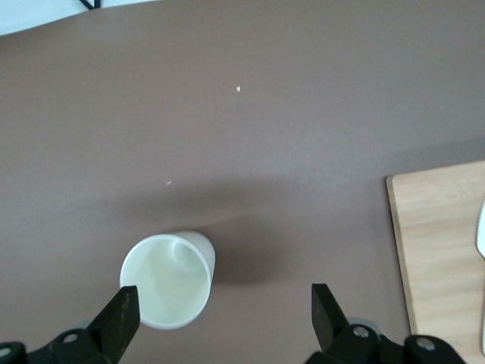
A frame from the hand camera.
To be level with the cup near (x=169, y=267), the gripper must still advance 5.3 in.
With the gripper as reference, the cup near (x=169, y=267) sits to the left.
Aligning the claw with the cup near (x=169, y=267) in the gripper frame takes 2.6 in left and 1.7 in down.
